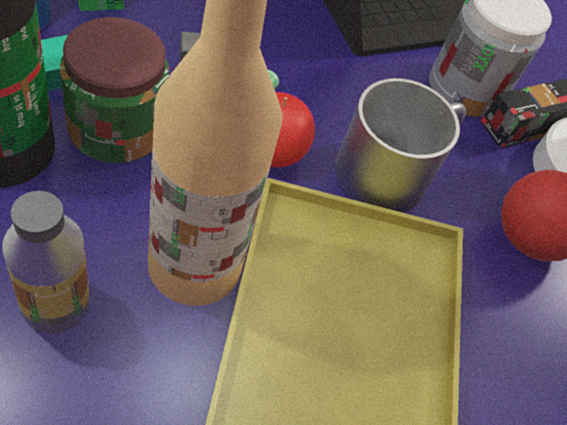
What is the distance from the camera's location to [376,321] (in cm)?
55.5

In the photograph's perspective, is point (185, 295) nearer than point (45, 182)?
Yes

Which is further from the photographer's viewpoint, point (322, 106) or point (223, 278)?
point (322, 106)

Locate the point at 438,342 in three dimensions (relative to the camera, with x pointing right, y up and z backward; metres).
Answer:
(0.127, -0.106, -0.555)

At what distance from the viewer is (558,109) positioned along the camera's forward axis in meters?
0.680

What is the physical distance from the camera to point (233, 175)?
0.400m

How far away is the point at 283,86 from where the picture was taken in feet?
2.260

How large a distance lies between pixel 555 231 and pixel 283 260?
22.9 cm

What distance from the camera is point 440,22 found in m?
0.775

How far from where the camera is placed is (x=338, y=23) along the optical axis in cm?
74.7

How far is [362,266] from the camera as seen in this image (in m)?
0.582

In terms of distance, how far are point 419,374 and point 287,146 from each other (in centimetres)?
21.7

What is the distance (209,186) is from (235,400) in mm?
178

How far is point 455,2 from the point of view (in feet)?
2.629

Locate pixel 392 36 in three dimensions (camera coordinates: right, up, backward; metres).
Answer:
(0.120, 0.192, -0.745)

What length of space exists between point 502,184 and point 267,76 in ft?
1.210

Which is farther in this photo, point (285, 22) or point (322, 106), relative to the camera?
point (285, 22)
